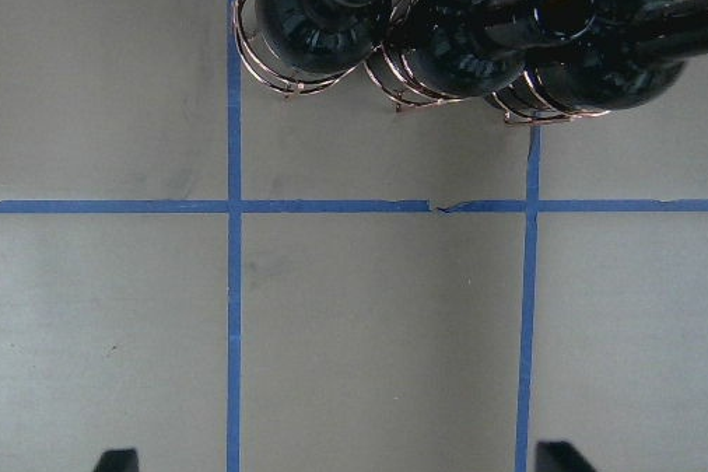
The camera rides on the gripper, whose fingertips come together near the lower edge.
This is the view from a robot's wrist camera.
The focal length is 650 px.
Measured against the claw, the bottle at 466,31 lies right.
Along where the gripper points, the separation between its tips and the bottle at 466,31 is 17.5 centimetres.
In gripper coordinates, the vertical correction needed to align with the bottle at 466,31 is 13.7 centimetres up.
